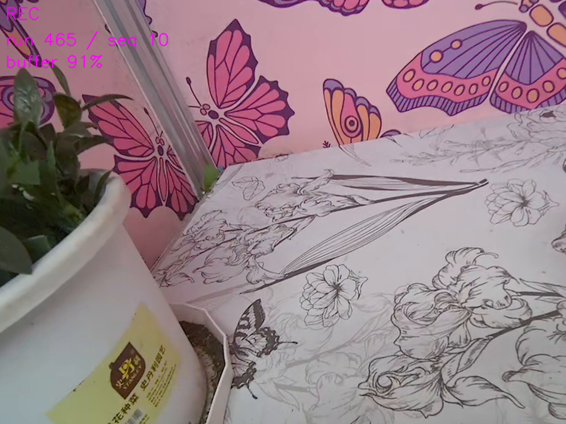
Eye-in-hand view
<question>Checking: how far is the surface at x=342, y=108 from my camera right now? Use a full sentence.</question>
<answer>In this image, the depth of the surface at x=342, y=108 is roughly 52 cm.</answer>
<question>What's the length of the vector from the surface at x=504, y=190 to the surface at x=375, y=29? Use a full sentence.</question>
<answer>Measured point to point, the surface at x=504, y=190 and the surface at x=375, y=29 are 24 cm apart.</answer>
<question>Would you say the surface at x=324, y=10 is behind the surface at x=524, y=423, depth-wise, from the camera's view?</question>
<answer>yep</answer>
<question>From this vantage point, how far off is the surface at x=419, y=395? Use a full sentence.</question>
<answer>Along the camera's viewing axis, the surface at x=419, y=395 is 21 cm out.</answer>
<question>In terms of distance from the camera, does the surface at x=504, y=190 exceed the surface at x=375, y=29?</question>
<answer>nope</answer>
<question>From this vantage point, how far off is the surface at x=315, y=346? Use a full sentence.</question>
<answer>From the viewpoint of this photo, the surface at x=315, y=346 is 27 cm away.</answer>
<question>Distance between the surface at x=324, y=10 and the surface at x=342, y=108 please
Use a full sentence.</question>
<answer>As the crow flies, the surface at x=324, y=10 to the surface at x=342, y=108 is 11 cm.</answer>
